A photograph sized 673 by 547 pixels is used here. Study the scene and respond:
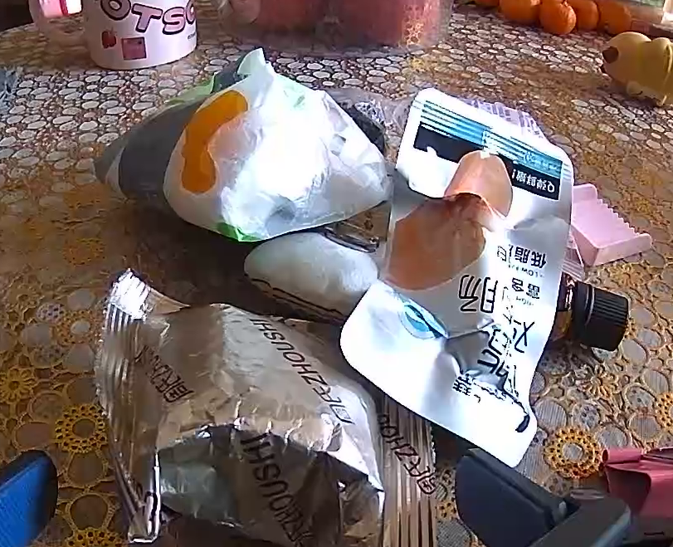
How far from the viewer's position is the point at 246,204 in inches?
7.47

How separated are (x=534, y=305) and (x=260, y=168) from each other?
98 millimetres

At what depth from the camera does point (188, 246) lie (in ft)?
0.809

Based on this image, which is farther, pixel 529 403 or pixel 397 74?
pixel 397 74

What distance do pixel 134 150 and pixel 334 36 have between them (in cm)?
24.5

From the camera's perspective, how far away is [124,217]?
26.2 cm

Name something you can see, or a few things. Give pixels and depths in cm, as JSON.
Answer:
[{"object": "yellow toy", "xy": [651, 65], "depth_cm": 38.0}, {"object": "white snack bag", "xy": [256, 153], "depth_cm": 18.7}, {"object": "dark little bottle", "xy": [592, 315], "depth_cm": 20.0}, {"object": "white pouch", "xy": [472, 285], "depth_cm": 18.4}, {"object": "crinkly silver packet", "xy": [248, 418], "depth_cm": 13.2}]

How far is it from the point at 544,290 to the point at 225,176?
110 millimetres

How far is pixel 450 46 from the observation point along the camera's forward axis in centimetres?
45.3

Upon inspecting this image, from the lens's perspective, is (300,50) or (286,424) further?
(300,50)

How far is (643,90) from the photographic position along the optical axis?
393 millimetres

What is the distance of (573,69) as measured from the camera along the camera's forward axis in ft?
1.441

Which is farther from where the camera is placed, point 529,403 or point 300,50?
point 300,50

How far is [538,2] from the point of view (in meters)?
0.502

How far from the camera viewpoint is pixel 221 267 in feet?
0.782

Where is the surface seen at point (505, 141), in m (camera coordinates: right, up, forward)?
(0.060, 0.046, 0.210)

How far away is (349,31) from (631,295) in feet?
0.922

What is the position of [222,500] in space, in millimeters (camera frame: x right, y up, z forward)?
(-25, -51, 132)
